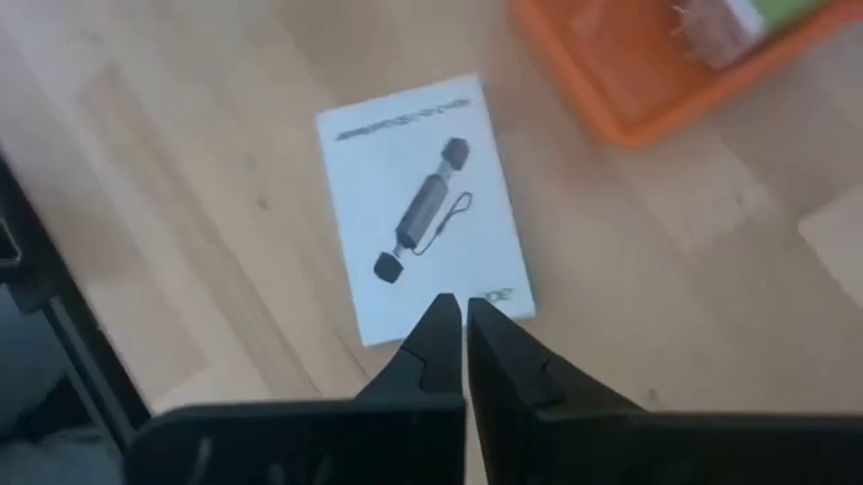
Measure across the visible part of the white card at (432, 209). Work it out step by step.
Actual size ≈ 8.2 cm
Edge pixels: (339, 229), (507, 194)
Apparent size = sqrt((507 - 339)^2 + (229 - 194)^2) = 172 px
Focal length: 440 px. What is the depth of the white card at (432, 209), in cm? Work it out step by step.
Distance = focal length * actual size / apparent size = 440 * 8.2 / 172 = 21.0 cm
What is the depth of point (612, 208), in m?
0.208
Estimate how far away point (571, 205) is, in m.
0.211
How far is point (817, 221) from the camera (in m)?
0.194
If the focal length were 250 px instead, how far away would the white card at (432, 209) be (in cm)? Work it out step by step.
Distance = focal length * actual size / apparent size = 250 * 8.2 / 172 = 11.9 cm
